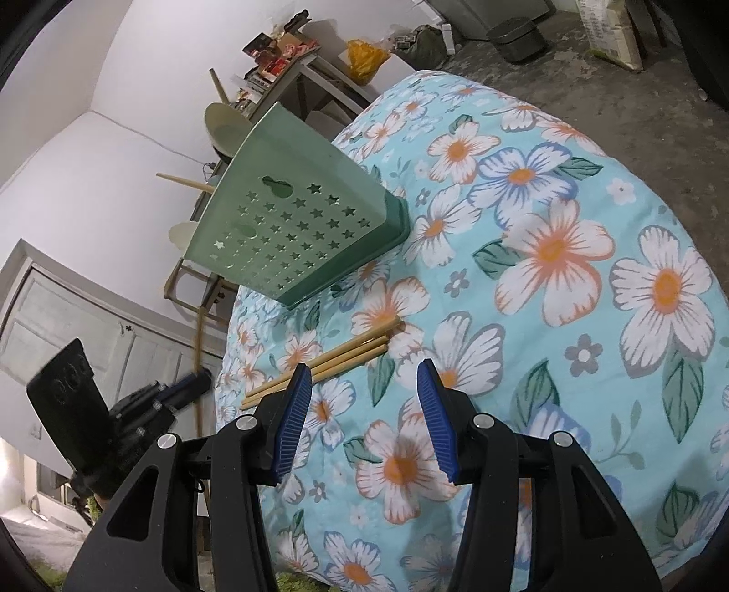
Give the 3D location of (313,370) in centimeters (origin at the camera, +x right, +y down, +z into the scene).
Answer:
(-4.0, 5.8, 22.8)

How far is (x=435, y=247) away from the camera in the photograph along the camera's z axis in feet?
0.60

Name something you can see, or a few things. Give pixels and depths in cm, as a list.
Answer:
- holder (295, 218): 21.3 cm
- loose chopsticks (327, 359): 22.2 cm

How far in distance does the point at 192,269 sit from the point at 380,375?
2.12 m

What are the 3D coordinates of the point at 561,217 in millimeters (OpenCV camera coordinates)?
(108, -45, 119)

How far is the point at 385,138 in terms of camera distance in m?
0.29

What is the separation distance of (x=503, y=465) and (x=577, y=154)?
6.89 inches

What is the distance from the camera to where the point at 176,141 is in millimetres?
2011

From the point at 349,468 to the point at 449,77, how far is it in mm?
444

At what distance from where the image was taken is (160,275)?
1651 mm

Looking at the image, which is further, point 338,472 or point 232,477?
point 338,472

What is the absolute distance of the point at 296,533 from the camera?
6.51 inches

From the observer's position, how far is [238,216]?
20.9 centimetres

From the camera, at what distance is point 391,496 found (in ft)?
0.44

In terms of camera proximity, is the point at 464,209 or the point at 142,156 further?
the point at 142,156

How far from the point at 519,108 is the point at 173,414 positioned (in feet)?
1.21

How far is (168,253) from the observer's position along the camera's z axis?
1.76m
